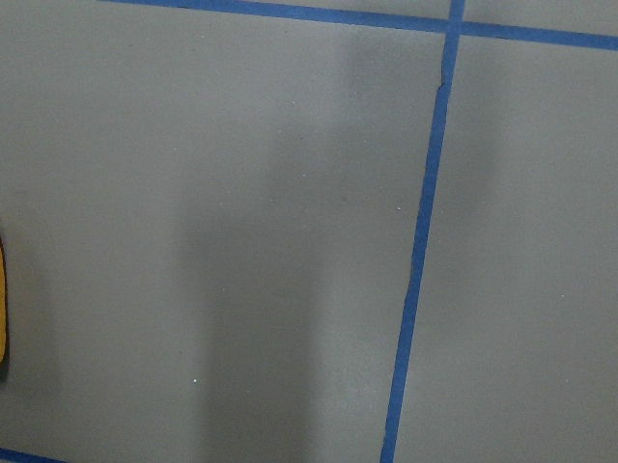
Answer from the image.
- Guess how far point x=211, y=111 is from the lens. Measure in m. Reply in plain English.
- Roughly 0.355 metres.
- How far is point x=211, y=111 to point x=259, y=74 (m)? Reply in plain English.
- It's about 0.047 metres.
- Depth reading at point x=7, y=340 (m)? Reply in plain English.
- The camera is 0.381 metres from point x=7, y=340.
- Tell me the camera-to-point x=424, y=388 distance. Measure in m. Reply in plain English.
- The depth is 0.347 metres.
